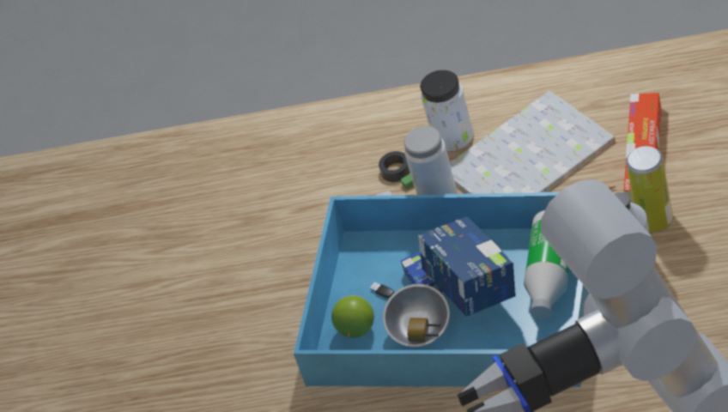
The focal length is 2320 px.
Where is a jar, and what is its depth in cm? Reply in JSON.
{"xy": [428, 162], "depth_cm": 339.5}
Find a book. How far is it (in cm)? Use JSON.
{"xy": [531, 150], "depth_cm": 353.0}
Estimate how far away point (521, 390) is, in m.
2.788
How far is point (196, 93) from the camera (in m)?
4.961
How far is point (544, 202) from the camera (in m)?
3.385
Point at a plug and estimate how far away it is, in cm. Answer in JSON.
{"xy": [420, 330], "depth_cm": 330.1}
